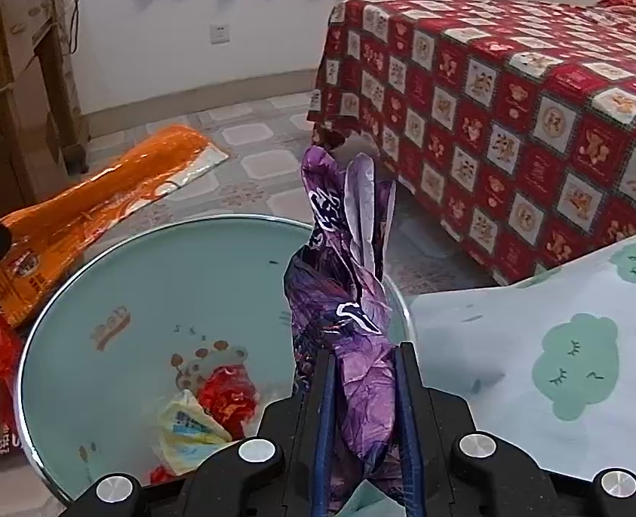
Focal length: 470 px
(1) depth check: the surface at <204, 287> beyond the surface at <566, 358>? Format: JSON
Solution: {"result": true}
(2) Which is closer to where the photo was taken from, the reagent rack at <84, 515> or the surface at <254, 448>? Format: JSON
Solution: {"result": null}
(3) For this image, is the surface at <379, 23> less than 75 cm away from the camera? Format: JSON
Solution: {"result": false}
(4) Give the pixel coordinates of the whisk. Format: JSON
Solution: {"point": null}
(5) Point to the basin. Format: JSON
Solution: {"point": [78, 293]}
